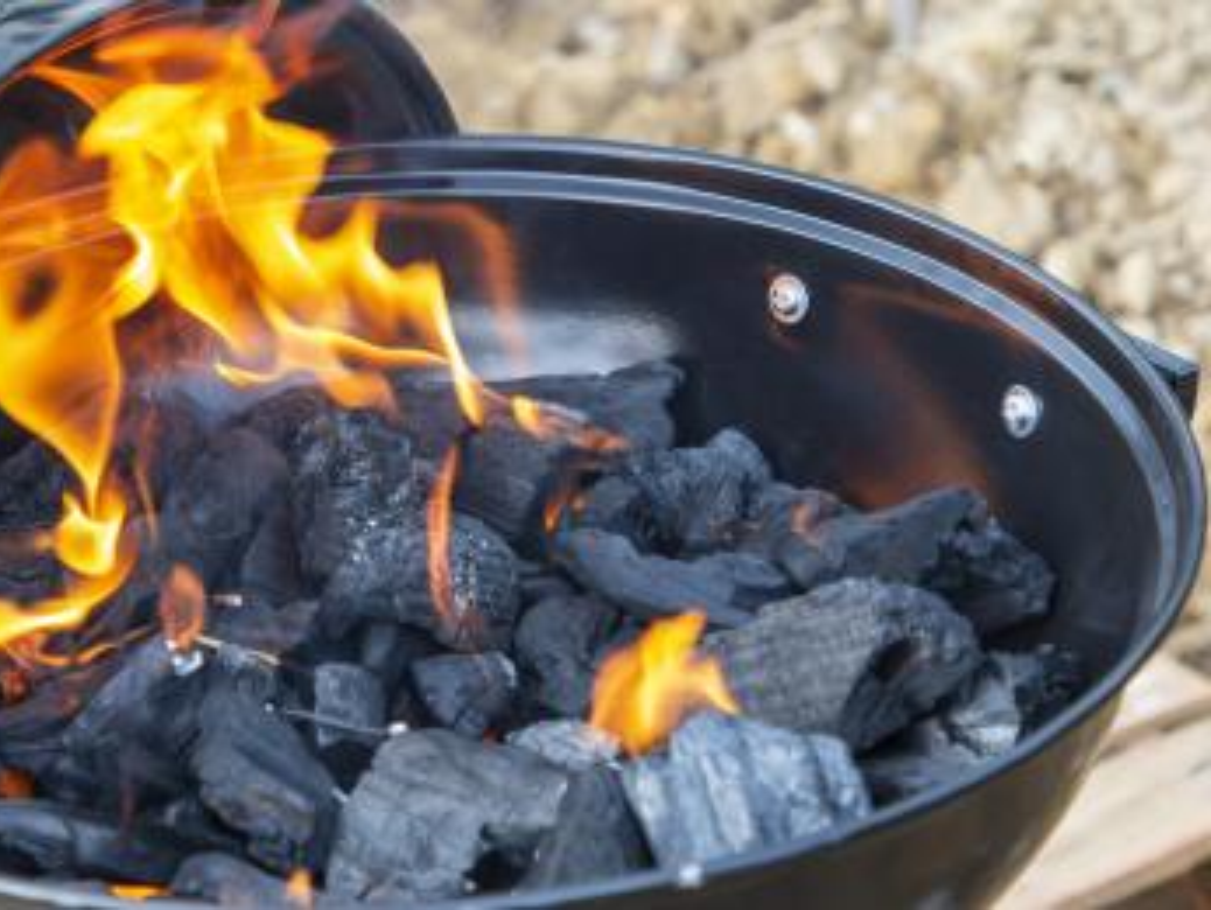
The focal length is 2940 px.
what depth is the charcoal at (932, 558) at
(Unit: centimetres) Tell me briefly.
Answer: It's roughly 87.3 centimetres from the lens.
The charcoal at (932, 558) — how long is it (centimetres)? Tell me briefly.
Answer: Maybe 8.0 centimetres.
